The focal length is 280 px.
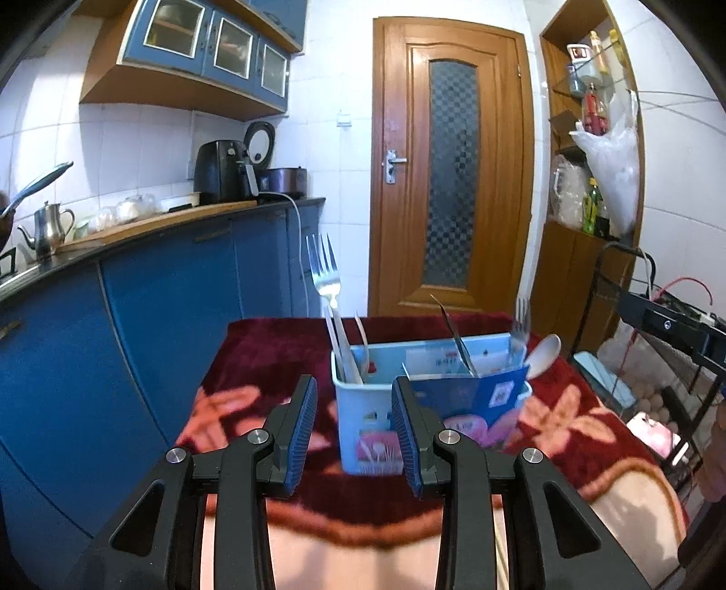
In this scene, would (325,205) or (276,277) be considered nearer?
(276,277)

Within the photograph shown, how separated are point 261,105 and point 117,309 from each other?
1.216 metres

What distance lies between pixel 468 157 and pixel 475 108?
0.288 m

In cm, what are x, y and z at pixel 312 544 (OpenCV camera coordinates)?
(-3.5, 18.7, 16.5)

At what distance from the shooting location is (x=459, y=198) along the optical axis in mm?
1286

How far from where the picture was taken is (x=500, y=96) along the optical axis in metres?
0.992

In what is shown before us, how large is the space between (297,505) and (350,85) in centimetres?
167.6

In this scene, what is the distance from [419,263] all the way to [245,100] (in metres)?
1.234

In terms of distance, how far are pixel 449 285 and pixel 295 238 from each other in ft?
2.820

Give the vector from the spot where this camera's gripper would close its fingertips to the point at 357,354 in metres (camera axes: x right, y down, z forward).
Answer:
(0.000, 0.005, 0.123)

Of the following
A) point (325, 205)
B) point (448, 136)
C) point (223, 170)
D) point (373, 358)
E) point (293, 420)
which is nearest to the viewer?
point (293, 420)

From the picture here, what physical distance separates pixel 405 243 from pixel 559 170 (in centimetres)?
89.6

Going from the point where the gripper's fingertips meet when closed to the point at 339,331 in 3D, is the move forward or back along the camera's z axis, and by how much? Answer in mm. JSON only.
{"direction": "forward", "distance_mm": 107}

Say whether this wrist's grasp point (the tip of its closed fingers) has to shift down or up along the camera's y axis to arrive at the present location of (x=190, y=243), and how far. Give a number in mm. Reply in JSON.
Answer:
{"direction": "up", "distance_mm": 207}

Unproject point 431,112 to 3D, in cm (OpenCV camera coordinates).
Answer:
(37.8, -100.5, 112.4)

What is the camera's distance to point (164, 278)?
54.8 cm

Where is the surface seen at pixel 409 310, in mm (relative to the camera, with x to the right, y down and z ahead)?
(299, 0, 1572)

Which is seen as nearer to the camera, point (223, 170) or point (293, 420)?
point (293, 420)

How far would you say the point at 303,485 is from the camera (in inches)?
8.61

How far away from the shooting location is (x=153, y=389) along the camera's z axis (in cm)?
52.8

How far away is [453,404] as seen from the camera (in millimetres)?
200

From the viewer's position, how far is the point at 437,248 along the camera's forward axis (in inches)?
55.90

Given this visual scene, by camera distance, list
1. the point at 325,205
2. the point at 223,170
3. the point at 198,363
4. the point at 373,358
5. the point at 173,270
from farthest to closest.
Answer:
the point at 325,205, the point at 223,170, the point at 198,363, the point at 173,270, the point at 373,358

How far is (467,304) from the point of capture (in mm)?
1500

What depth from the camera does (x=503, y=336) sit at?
0.265 m

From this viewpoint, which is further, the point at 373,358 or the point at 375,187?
the point at 375,187

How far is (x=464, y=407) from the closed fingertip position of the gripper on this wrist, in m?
0.120
